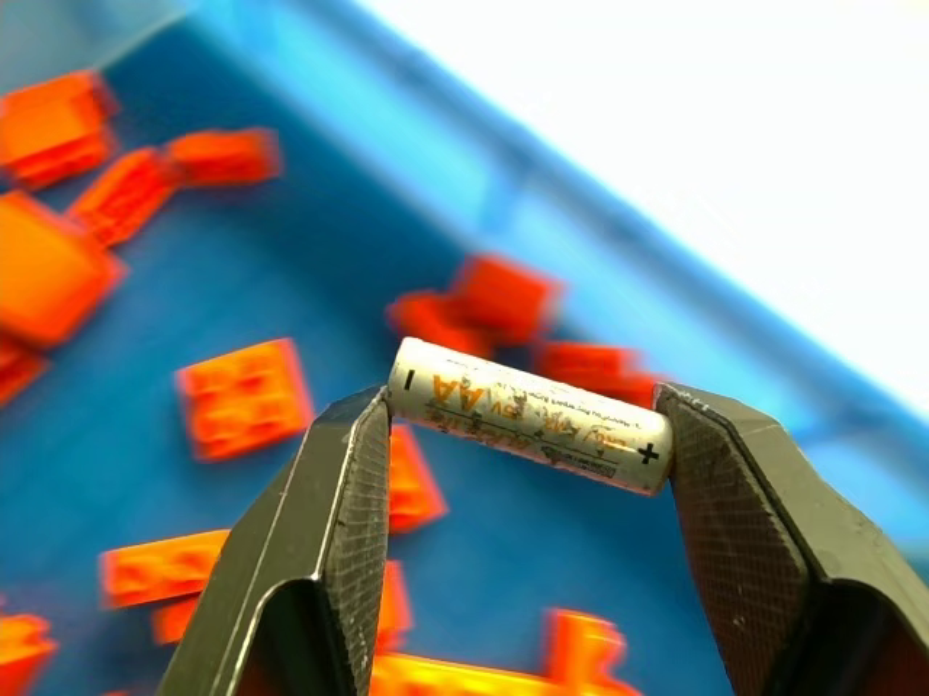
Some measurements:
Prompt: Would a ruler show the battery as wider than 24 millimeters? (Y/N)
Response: N

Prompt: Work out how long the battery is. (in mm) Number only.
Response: 48

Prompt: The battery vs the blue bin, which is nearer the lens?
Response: battery

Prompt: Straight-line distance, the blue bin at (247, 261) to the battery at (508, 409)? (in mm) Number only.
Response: 133

